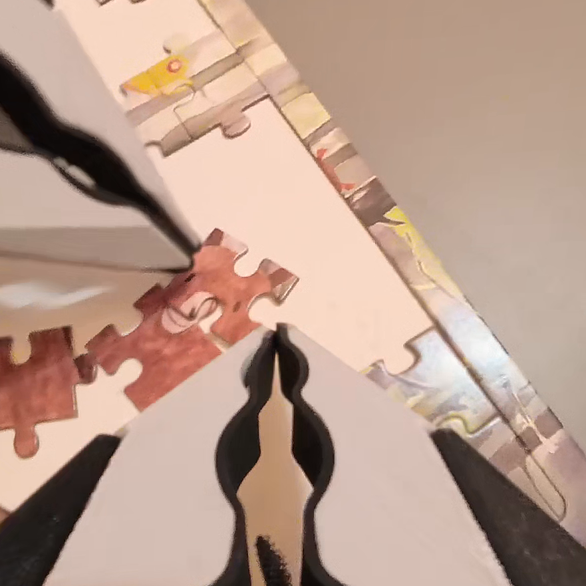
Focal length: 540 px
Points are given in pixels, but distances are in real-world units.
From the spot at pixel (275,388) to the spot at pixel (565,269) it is 10.0 centimeters.
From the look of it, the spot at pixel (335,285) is 17.6 centimeters from the camera.
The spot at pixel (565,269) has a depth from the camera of 17.5 centimeters.
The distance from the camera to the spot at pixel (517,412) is 15.9 centimeters.
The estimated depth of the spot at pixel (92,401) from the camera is 16.5 centimeters.
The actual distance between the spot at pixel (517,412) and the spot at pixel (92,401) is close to 13.1 centimeters.
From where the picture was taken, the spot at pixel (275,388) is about 16.3 centimeters away.
